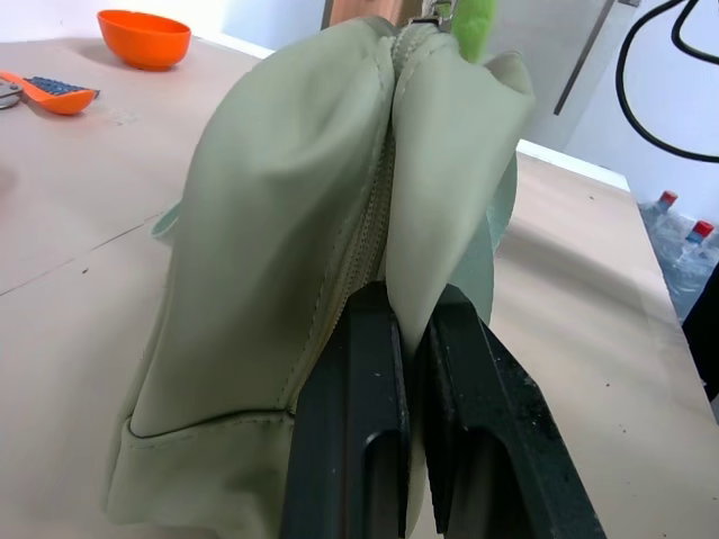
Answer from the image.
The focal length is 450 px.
i need the depth for the spot at pixel (645, 425)
(in mm)
253

Give a pixel on an orange spoon, and its distance along the optical axis in mm.
(44, 95), 391 millimeters

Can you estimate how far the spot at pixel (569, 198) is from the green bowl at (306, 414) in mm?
not visible

What's the distance between the spot at pixel (99, 307) and the spot at pixel (600, 388) in mm?
292

